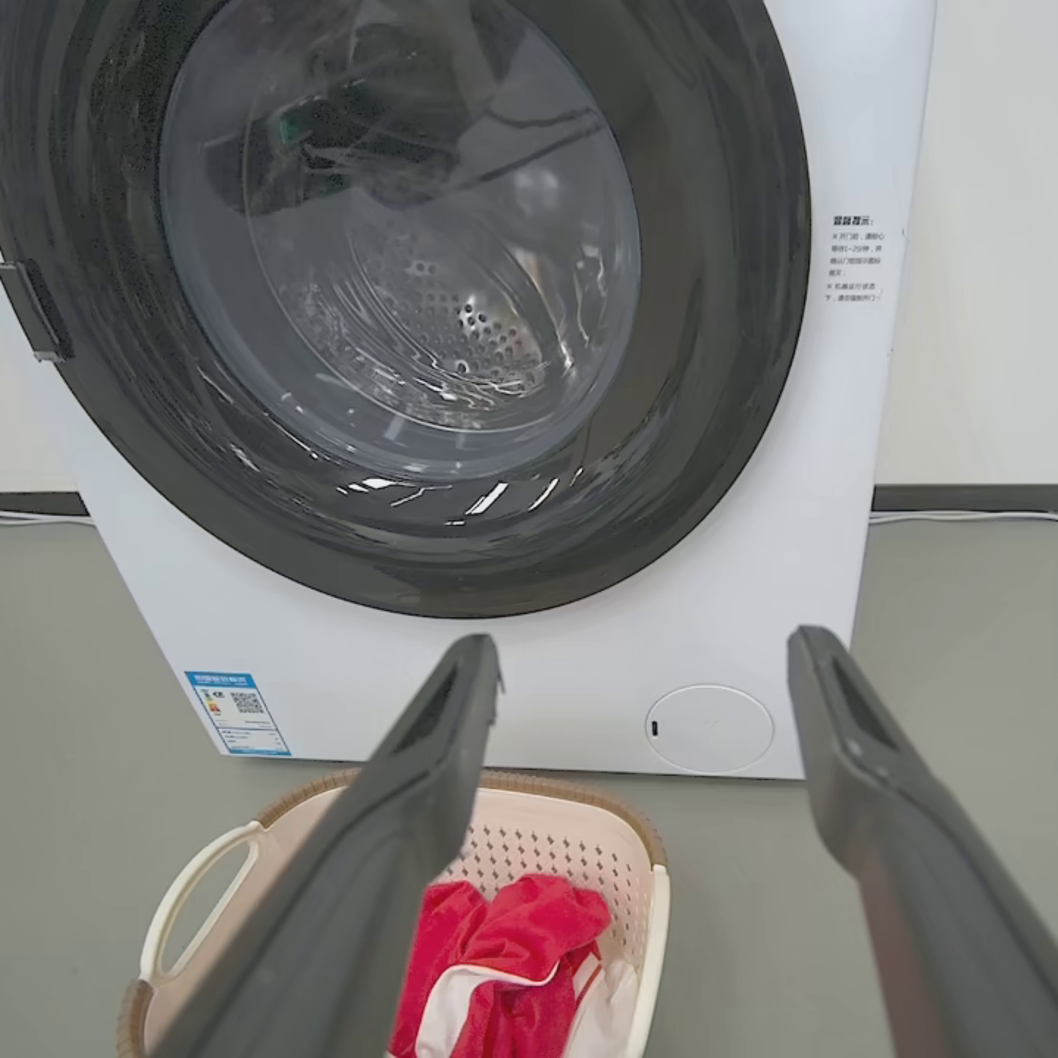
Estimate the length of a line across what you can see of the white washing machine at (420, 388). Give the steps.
Actual size ~ 61.5 cm
Endpoints: (33, 388), (882, 388)
Apparent size = 882 - 33 = 849 px
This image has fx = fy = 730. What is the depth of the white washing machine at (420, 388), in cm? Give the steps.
Depth = focal length * actual size / apparent size = 730 * 61.5 / 849 = 52.9 cm
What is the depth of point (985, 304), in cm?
97.5
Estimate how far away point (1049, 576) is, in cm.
97.2
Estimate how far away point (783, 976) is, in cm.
54.2
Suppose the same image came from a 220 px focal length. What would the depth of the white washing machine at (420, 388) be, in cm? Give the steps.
Depth = focal length * actual size / apparent size = 220 * 61.5 / 849 = 15.9 cm
